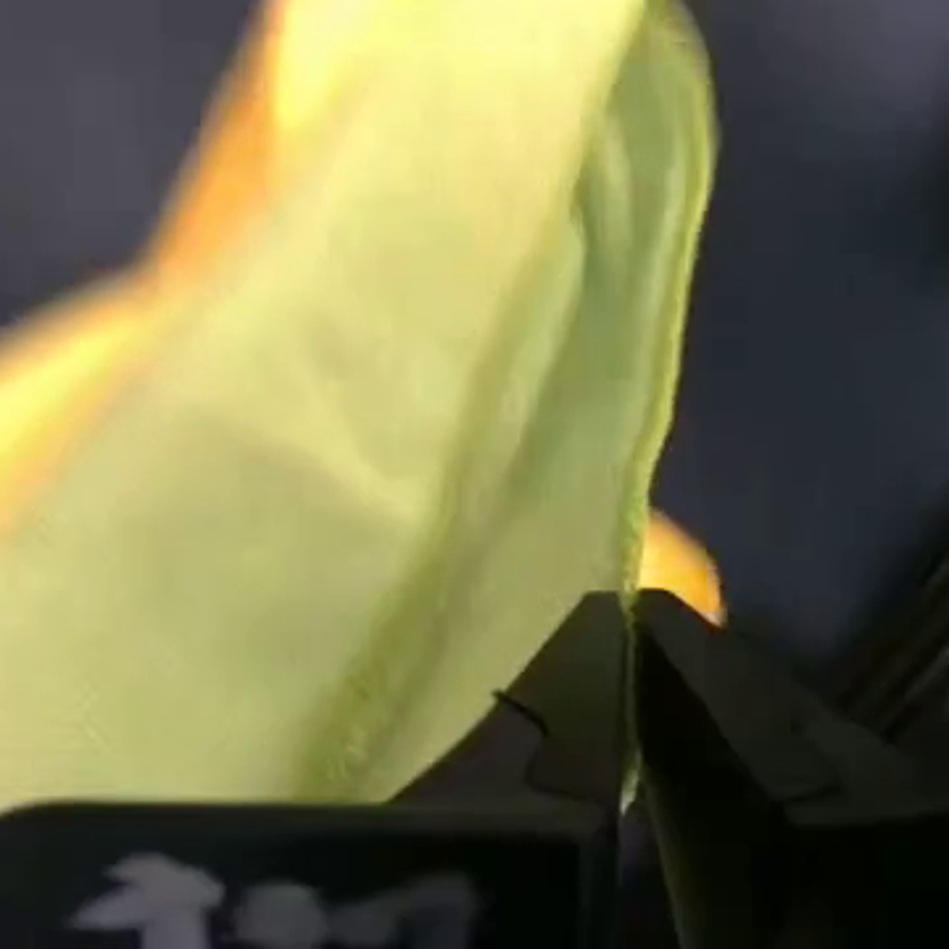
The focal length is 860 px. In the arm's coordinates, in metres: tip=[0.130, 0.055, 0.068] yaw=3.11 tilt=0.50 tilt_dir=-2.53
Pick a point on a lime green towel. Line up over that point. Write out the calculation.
Lime green towel: at (483, 475)
Where the gripper would land: (468, 555)
Gap right in the picture ≈ 0.005 m
Gap up in the picture ≈ 0.015 m
Picture right, in the arm's axes = (cos(yaw), sin(yaw)) = (cos(3.11), sin(3.11)) = (-1.000, 0.032)
Picture up, in the arm's axes = (-sin(yaw), cos(yaw)) = (-0.032, -1.000)
Move = gap right × picture right + gap up × picture up = 0.005 × (-1.000, 0.032) + 0.015 × (-0.032, -1.000) = (-0.005, -0.015) m
Goal = tip + move = (0.130, 0.055) + (-0.005, -0.015) = (0.125, 0.040) m
Distance to move = √((-0.005)² + (-0.015)²) = 0.016 m
Lined up to begin with (within 0.02 m)? 0.016 < 0.02, so yes
